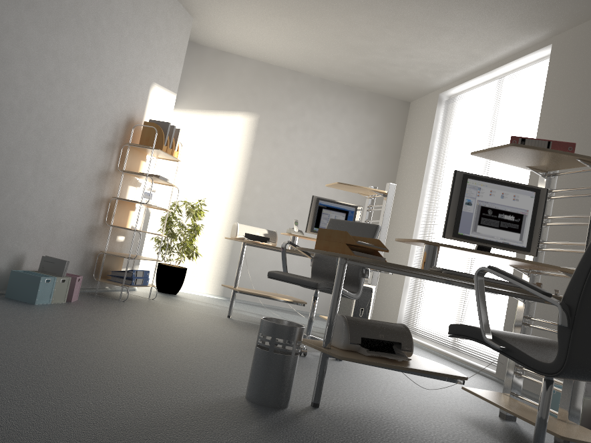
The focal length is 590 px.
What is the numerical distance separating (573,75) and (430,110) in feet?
8.26

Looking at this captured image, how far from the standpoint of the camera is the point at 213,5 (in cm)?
589

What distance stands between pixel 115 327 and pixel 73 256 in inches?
57.3

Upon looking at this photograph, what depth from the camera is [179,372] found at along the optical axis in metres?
2.94

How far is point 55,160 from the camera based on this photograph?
451cm

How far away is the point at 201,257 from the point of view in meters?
7.17

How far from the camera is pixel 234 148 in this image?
23.9ft

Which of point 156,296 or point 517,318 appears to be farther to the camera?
point 156,296

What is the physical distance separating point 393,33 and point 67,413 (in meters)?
4.81

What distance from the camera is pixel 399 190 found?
25.1 feet

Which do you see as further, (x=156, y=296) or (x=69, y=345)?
(x=156, y=296)

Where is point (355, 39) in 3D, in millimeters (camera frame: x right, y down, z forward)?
(619, -1876, 6085)

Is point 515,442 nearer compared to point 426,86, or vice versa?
point 515,442

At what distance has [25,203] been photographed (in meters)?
4.26

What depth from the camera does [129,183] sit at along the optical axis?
18.7ft

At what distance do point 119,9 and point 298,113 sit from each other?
2989 mm

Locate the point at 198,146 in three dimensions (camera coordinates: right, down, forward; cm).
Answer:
(-119, -91, 716)

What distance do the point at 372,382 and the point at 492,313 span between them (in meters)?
2.04

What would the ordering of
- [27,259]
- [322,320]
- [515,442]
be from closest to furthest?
[515,442] → [27,259] → [322,320]

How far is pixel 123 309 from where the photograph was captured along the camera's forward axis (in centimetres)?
468

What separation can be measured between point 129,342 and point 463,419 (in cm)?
191

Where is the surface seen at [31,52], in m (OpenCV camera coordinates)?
(-1.83, -1.17, 4.04)

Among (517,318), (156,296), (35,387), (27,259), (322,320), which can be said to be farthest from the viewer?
(322,320)
